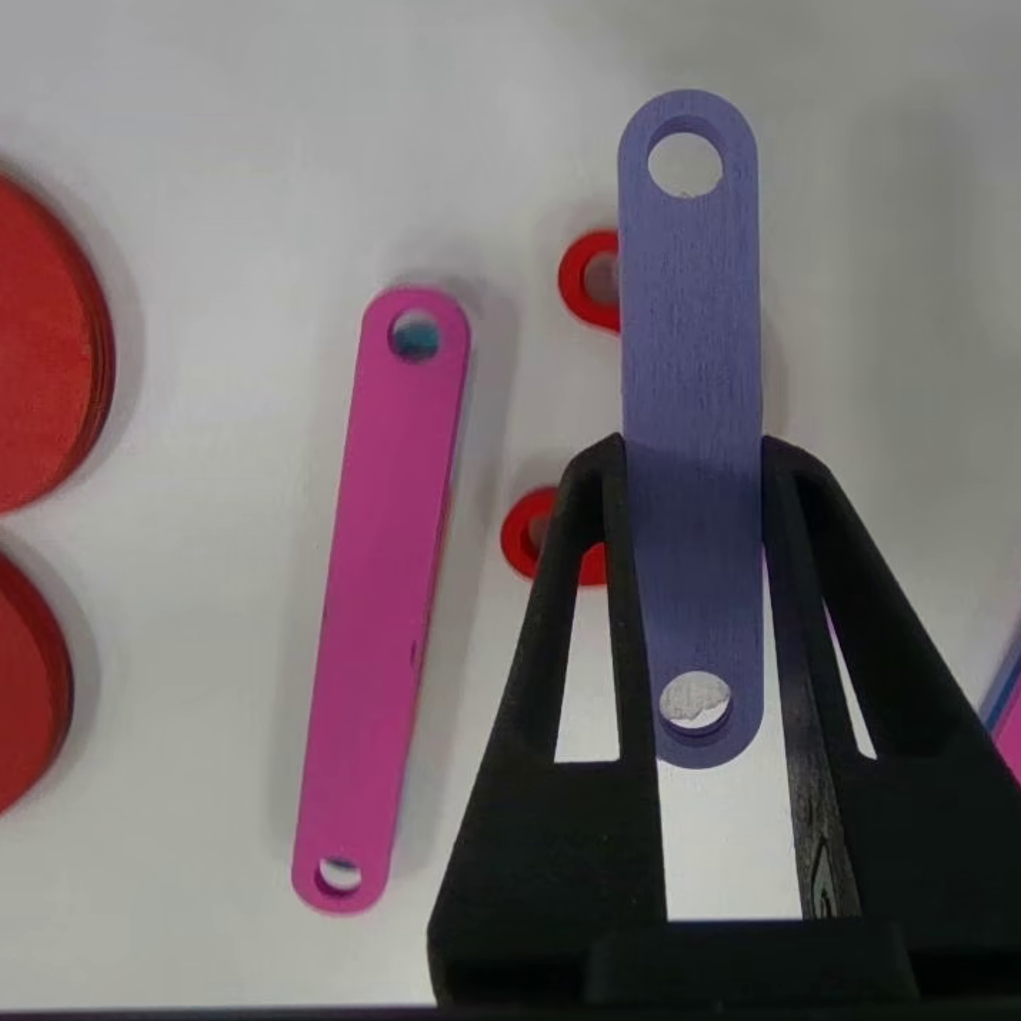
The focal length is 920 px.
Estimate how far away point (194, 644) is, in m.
0.19
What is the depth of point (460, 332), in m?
0.17
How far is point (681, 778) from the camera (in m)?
0.20
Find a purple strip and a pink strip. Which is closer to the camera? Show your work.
Purple strip: at (686, 237), depth ~ 12.0 cm
Pink strip: at (406, 390), depth ~ 17.2 cm
Comparison: 12.0 < 17.2
Answer: purple strip
